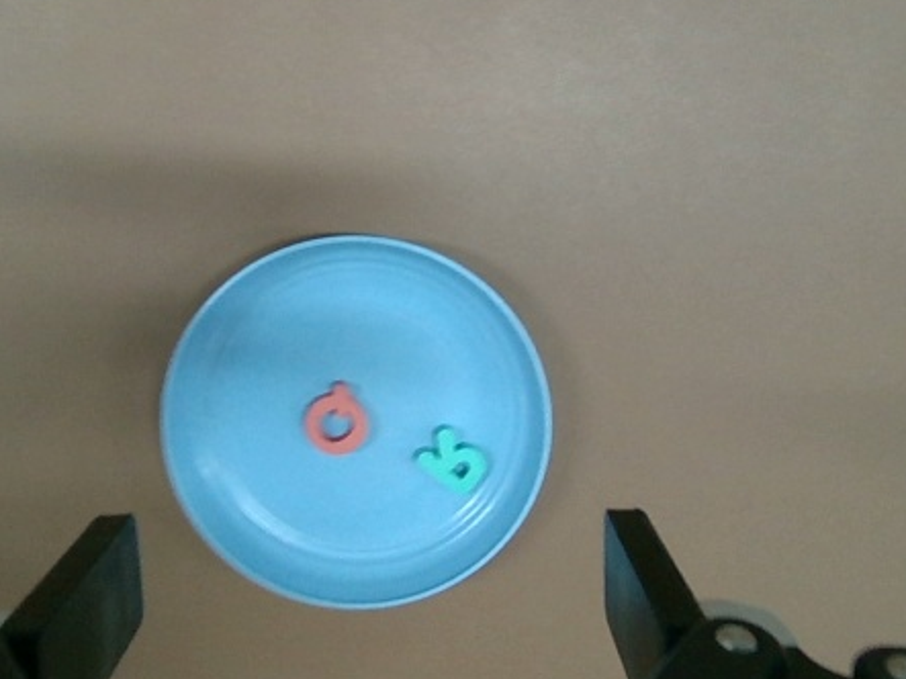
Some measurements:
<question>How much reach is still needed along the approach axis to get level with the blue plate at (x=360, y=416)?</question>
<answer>24.5 cm</answer>
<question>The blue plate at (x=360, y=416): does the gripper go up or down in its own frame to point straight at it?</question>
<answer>down</answer>
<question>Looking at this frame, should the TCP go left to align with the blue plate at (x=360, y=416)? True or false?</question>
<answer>true</answer>
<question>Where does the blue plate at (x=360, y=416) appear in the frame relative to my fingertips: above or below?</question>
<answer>above</answer>
